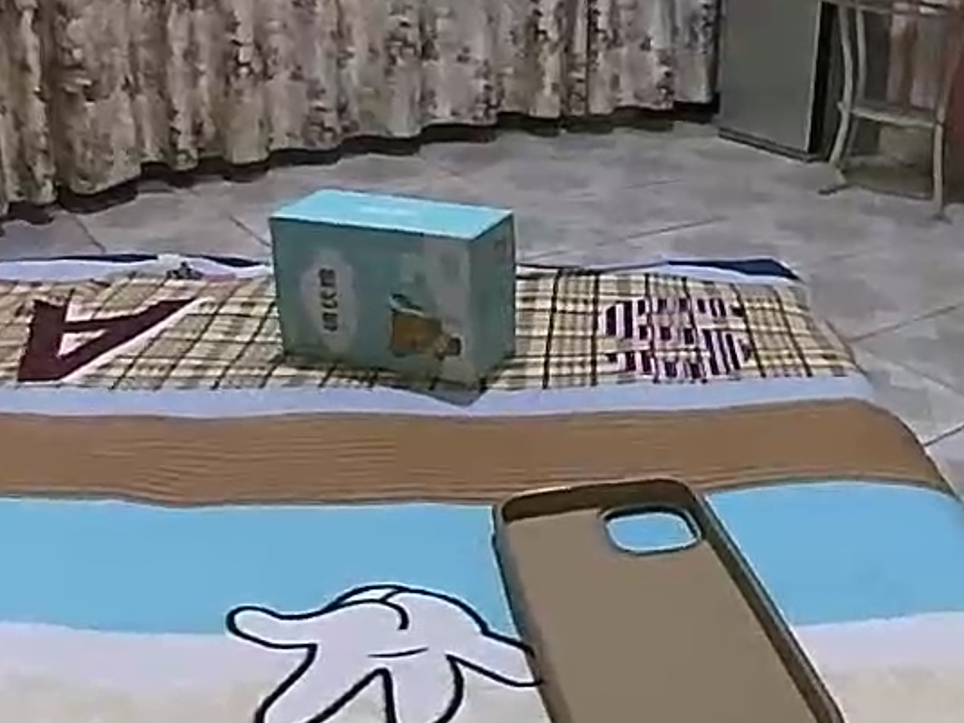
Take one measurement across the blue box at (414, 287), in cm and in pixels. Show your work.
Real size ≈ 11.3 cm
Edge pixels: (277, 270), (514, 300)
Size in pixels = √((514 - 277)² + (300 - 270)²) = 239 px
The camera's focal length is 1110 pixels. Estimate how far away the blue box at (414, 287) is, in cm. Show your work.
Distance = focal length × real size / size in pixels = 1110 × 11.3 / 239 = 52.5 cm
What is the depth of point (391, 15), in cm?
265.2
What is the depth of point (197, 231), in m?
2.206
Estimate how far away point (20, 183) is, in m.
2.251
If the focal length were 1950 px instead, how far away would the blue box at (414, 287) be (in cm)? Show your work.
Distance = focal length × real size / size in pixels = 1950 × 11.3 / 239 = 92.2 cm
